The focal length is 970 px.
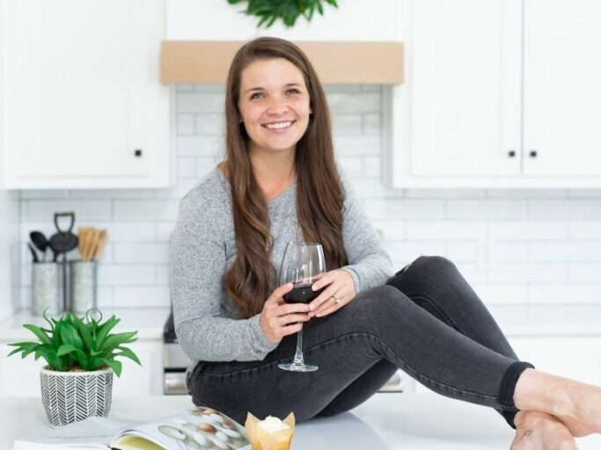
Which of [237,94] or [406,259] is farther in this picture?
[406,259]

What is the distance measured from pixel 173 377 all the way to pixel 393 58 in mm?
1397

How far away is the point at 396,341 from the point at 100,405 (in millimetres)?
668

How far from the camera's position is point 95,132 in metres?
3.62

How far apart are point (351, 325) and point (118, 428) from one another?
0.54m

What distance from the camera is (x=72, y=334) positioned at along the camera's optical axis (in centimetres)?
212

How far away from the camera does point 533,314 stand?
12.6 ft

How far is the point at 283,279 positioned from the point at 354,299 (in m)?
0.21

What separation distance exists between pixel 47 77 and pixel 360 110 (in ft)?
4.16

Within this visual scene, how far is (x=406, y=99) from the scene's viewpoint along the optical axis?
3.71 metres

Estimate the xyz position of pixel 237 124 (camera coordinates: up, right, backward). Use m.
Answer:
(0.26, -0.17, -2.53)

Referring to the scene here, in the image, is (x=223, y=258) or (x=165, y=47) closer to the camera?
(x=223, y=258)

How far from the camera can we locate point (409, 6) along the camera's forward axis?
12.1 ft

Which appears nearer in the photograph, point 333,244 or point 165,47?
point 333,244

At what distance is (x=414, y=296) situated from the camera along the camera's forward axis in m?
2.32

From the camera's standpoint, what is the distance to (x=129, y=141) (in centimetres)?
363

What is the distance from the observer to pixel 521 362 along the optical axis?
2.01 m

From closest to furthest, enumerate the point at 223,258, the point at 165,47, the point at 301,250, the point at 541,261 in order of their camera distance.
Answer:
the point at 301,250, the point at 223,258, the point at 165,47, the point at 541,261

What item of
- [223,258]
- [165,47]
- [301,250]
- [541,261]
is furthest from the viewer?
[541,261]

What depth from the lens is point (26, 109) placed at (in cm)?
360

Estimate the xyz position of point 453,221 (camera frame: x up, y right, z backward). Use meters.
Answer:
(0.02, 0.65, -4.12)

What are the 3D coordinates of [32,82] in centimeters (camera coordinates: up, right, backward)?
(53, -99, -359)

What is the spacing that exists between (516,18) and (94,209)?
1857 millimetres
